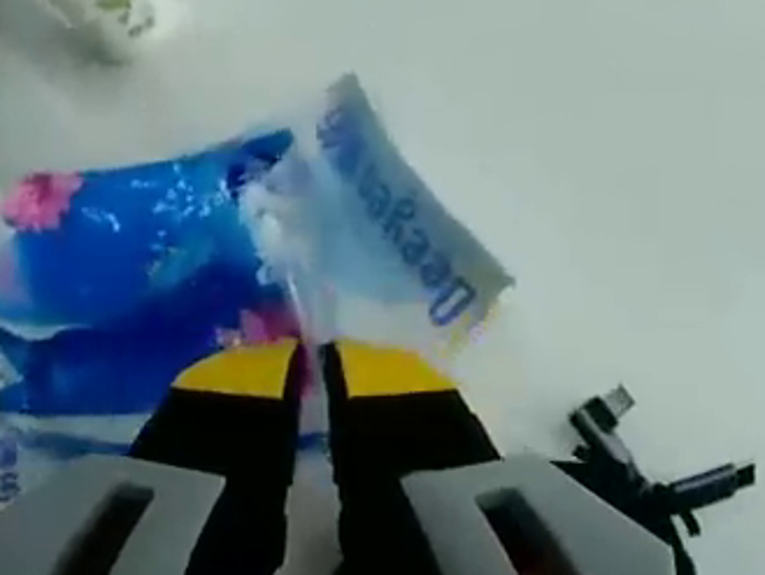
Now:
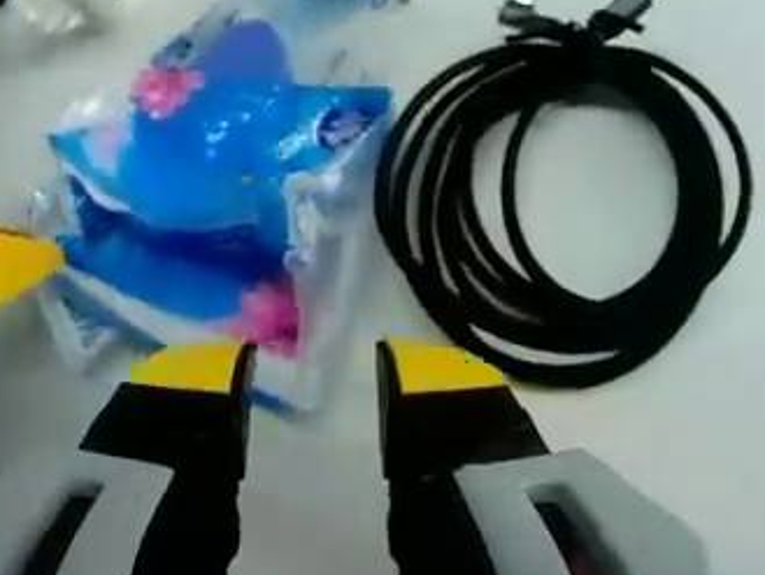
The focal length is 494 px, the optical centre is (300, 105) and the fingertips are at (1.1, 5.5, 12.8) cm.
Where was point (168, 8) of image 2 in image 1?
[178, 91]
